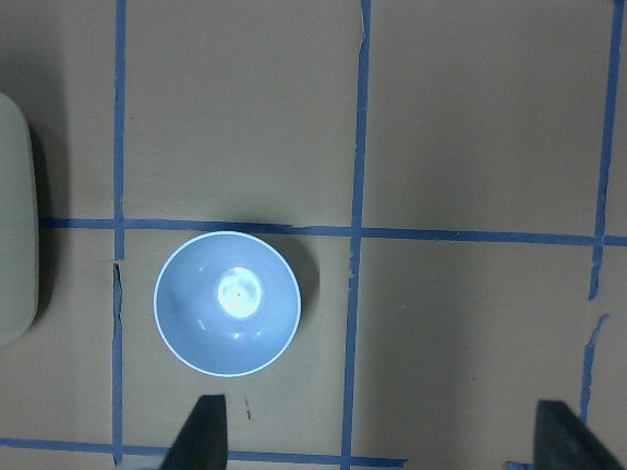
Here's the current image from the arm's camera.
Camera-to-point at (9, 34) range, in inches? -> The point at (9, 34) lies at roughly 20.4 in from the camera.
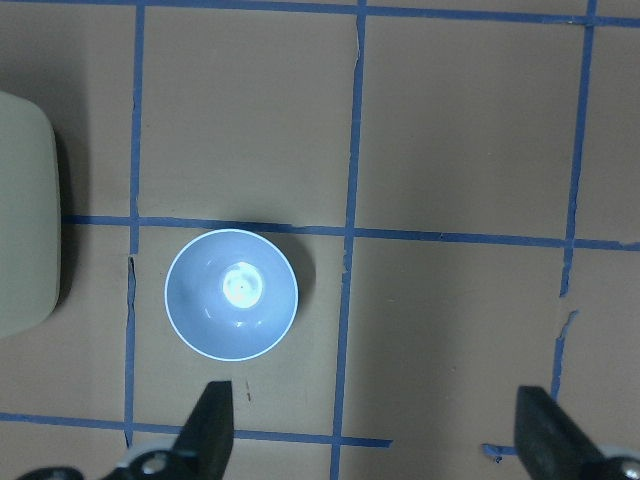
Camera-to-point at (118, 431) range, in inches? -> The point at (118, 431) lies at roughly 21.5 in from the camera.
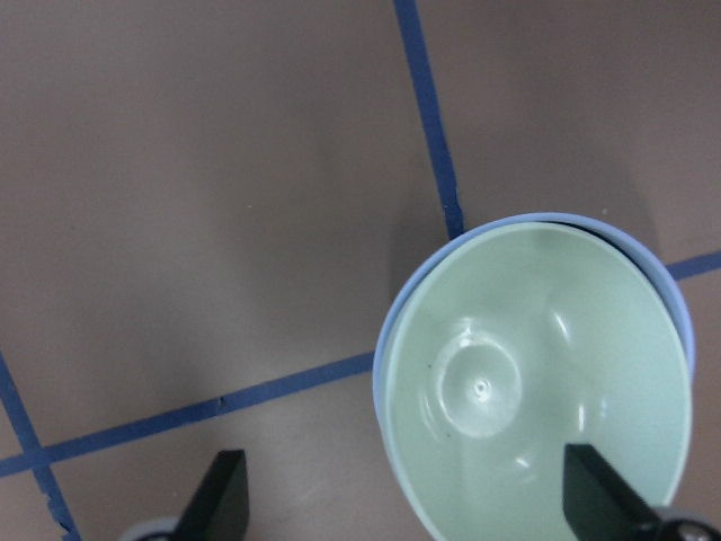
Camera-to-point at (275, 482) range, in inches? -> The point at (275, 482) lies at roughly 11.3 in from the camera.
